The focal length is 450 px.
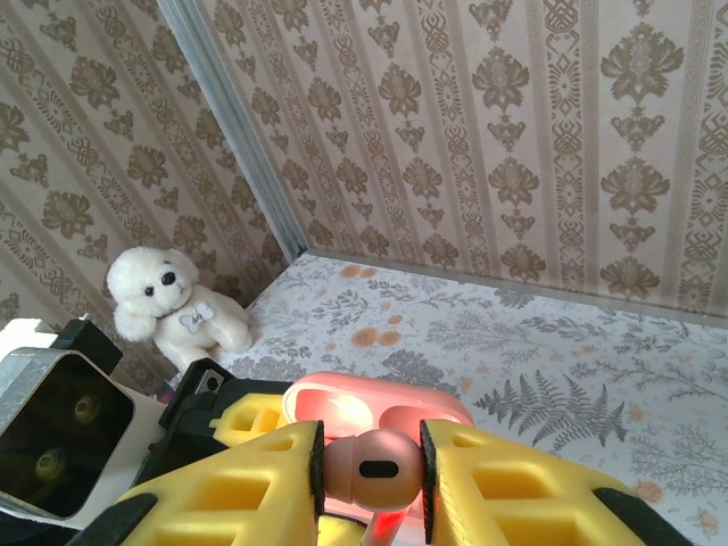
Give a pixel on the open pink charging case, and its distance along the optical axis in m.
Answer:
(342, 398), 0.139 m

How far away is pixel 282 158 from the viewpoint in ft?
2.753

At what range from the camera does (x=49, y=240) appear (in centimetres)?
63.0

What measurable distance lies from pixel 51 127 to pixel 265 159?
1.141 ft

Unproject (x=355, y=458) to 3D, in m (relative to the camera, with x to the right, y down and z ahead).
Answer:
(-0.002, 0.036, 0.086)

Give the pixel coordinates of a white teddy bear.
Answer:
[172,300]

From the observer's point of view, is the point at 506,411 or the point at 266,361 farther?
the point at 266,361

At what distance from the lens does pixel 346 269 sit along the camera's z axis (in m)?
0.833

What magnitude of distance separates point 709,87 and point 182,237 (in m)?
0.757

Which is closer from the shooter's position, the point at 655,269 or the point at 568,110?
the point at 568,110

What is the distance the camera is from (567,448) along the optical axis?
17.91 inches

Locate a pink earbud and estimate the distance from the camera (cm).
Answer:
(375, 471), 8.4 cm

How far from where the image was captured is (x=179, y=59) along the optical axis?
732 mm

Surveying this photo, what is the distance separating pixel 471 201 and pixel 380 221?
0.194 metres

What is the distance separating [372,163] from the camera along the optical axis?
715 millimetres

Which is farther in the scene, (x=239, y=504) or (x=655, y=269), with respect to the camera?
(x=655, y=269)

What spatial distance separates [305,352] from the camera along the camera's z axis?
690 mm

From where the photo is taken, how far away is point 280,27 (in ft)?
2.118

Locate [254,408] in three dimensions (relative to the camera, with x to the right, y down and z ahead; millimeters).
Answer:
(-44, 52, 171)

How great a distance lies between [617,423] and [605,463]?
4.8 centimetres

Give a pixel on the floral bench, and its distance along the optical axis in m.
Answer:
(546, 364), 0.541 m
